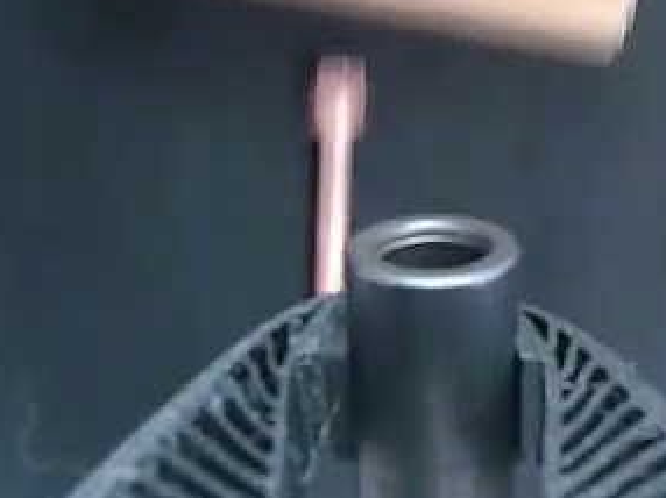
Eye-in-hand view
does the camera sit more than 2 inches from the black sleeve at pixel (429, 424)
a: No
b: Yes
b
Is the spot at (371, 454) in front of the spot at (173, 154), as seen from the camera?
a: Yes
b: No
a
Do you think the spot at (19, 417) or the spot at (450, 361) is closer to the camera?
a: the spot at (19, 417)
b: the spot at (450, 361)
b
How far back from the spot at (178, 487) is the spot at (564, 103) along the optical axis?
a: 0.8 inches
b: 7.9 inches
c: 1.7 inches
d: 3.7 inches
b
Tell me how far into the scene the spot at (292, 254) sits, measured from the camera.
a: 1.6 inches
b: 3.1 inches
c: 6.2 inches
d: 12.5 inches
d
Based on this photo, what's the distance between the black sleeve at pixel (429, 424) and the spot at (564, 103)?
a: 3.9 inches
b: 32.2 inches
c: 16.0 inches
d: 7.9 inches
d
